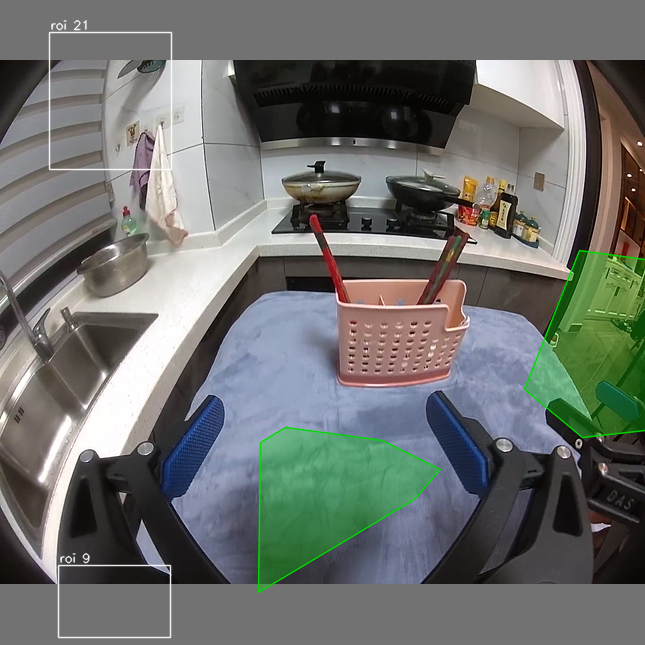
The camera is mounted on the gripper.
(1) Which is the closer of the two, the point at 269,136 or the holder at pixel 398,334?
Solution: The holder at pixel 398,334 is closer.
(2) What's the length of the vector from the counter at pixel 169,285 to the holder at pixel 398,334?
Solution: Roughly 55.9 cm in a straight line.
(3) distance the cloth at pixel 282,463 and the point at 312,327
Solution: My estimate is 27.3 cm.
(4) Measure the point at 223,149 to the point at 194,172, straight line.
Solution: The distance is about 16.1 cm.
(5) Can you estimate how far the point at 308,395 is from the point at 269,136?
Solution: Straight line: 115.0 cm.
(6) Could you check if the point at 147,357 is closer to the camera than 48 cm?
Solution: Yes.
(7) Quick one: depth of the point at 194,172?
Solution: Maybe 59.5 cm.
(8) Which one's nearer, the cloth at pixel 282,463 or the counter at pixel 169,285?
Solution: Looks like the cloth.
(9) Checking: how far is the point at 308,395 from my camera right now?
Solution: I'd say 35.0 cm.
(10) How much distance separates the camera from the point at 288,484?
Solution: It's 24.0 cm away.
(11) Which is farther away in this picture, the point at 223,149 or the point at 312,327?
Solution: The point at 223,149 is the farther one.
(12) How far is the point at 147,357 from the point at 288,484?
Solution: About 30.6 cm, straight-line.
